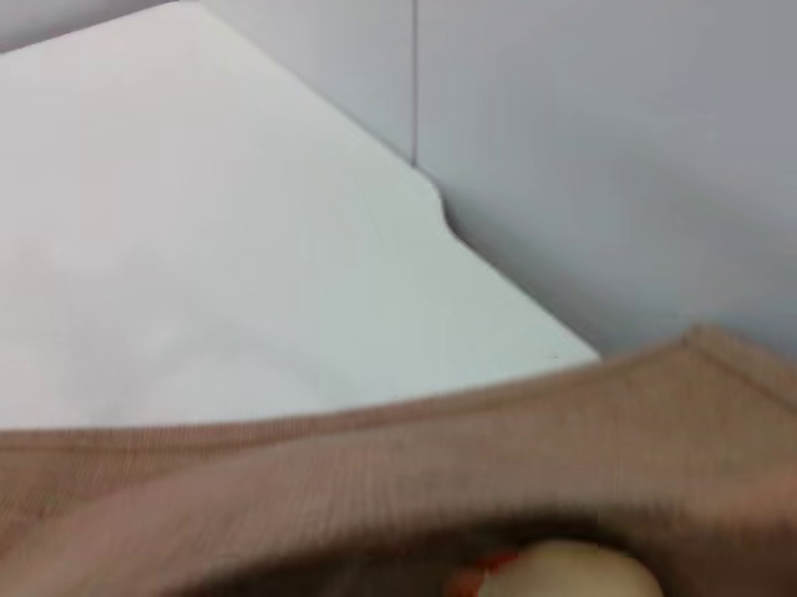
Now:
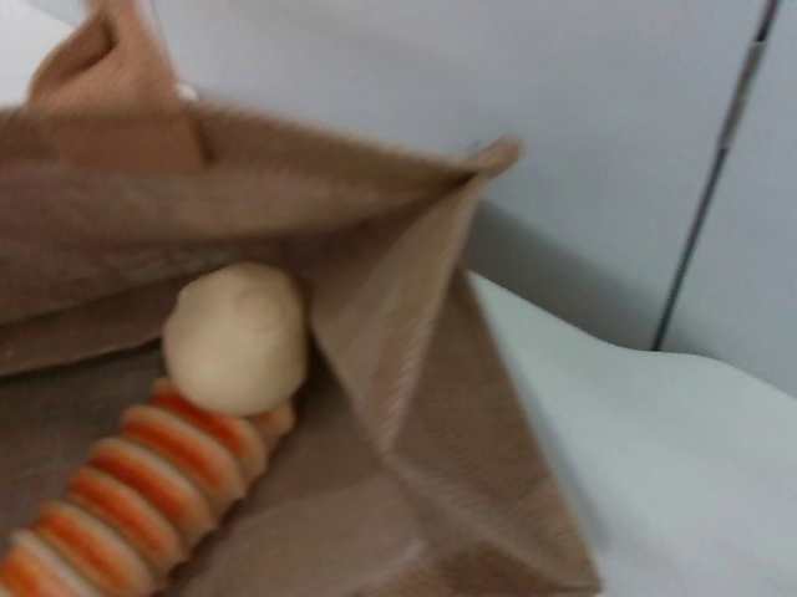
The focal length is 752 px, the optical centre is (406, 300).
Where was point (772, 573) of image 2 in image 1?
out of view
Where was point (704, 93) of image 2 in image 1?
out of view
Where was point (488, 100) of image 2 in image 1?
out of view
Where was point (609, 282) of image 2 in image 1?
out of view
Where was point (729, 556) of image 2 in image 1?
out of view
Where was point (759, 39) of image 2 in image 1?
out of view
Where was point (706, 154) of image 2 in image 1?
out of view
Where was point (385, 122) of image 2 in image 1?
[693, 285]
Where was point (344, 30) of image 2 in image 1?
[676, 179]
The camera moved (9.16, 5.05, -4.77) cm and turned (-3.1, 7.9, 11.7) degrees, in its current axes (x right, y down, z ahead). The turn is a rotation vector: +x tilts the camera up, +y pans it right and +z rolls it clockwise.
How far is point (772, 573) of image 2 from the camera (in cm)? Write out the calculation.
Match in image 1: out of view, so can't triangulate
Depth by eye ~ 29.7 cm
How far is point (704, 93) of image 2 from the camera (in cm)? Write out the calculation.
Match in image 1: out of view, so can't triangulate
Depth by eye ~ 28.6 cm
